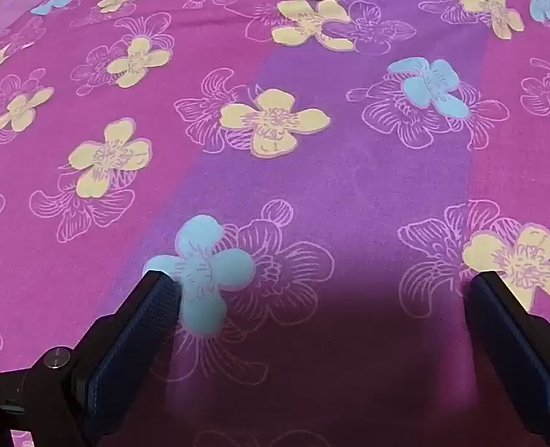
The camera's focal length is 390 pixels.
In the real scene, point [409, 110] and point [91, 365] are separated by 0.15 m, point to point.
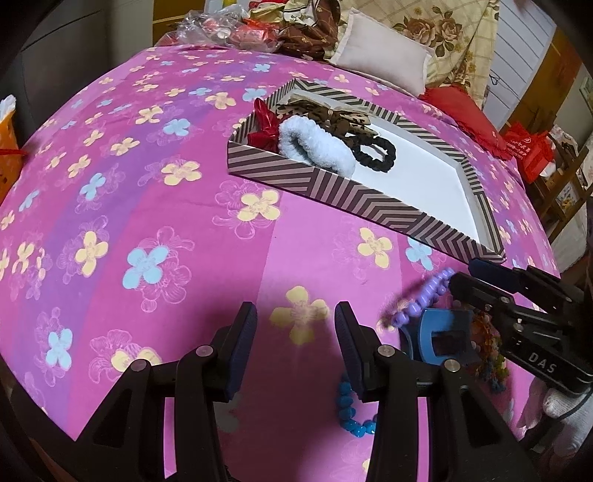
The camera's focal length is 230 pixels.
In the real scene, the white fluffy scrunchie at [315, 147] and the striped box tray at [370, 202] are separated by 0.07 m, point to point.
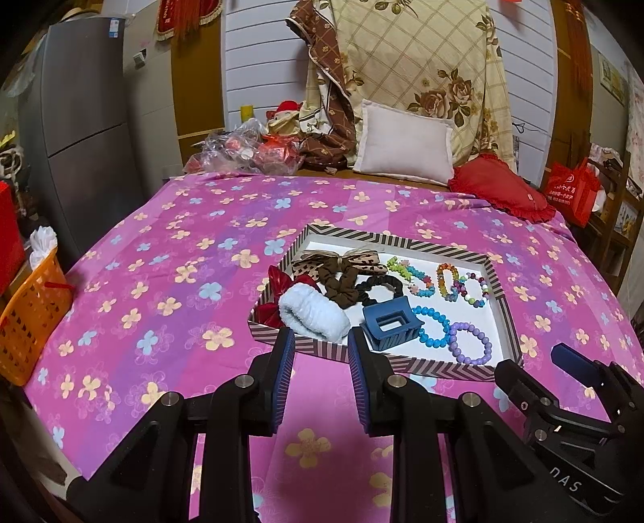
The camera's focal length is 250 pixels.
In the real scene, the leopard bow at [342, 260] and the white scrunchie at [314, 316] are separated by 0.12 m, point to point.
